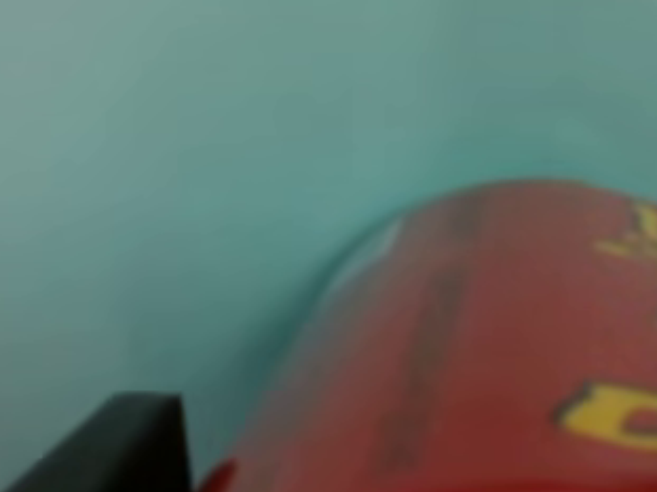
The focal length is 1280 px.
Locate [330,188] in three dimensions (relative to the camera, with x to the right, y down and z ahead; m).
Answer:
(0.000, -0.007, 0.159)

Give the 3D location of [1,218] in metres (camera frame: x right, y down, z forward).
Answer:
(-0.039, -0.003, 0.158)

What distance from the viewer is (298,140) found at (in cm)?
15.7

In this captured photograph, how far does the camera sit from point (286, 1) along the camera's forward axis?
0.152m

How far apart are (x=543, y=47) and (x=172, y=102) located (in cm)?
4.6

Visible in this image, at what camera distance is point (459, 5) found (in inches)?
6.05

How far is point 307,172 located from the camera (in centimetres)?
15.8

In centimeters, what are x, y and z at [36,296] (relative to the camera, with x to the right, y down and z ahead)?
(-3.5, 0.6, 16.0)

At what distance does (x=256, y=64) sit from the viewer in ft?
0.507

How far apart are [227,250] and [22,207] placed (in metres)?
0.024

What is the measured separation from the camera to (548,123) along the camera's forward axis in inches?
6.21

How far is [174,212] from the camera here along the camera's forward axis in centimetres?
15.8

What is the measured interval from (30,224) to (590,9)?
0.072m

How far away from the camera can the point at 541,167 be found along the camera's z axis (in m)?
0.159

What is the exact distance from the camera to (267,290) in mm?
162

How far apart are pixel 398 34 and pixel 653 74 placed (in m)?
0.032
